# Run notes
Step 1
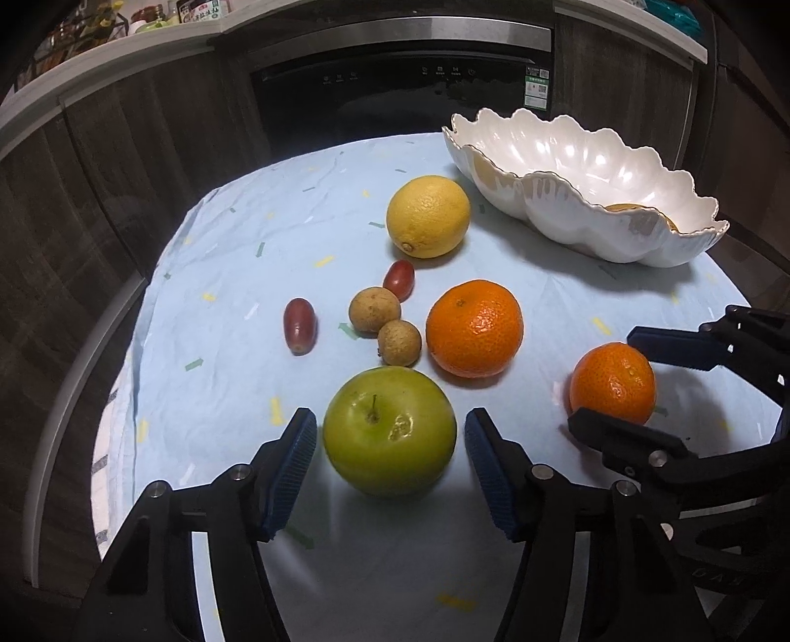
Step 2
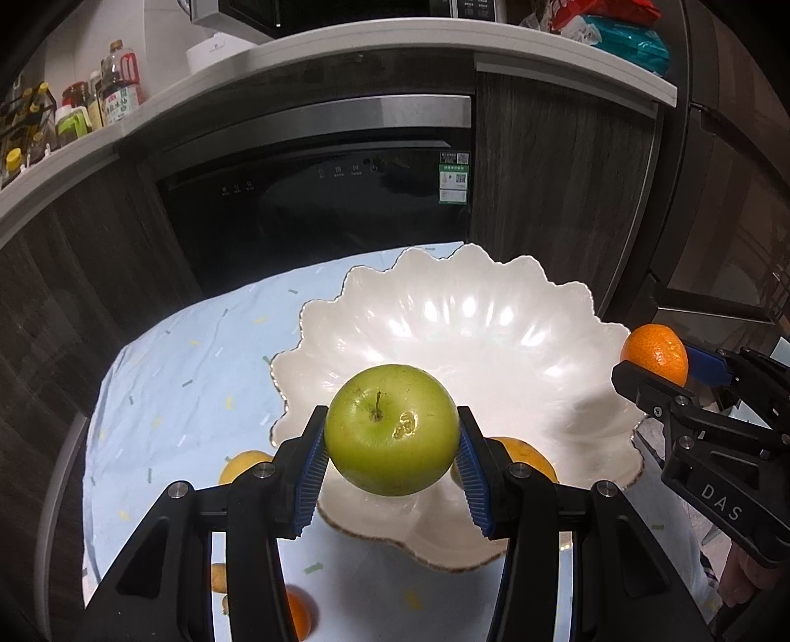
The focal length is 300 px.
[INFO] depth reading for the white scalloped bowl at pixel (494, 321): 29.2cm
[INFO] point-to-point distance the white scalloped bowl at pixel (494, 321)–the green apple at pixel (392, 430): 23.3cm
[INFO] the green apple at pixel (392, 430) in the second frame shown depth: 8.7cm
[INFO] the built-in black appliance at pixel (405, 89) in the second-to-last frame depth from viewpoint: 42.1cm
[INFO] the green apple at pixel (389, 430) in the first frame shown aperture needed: 4.6cm
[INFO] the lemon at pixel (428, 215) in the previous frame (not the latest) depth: 17.0cm
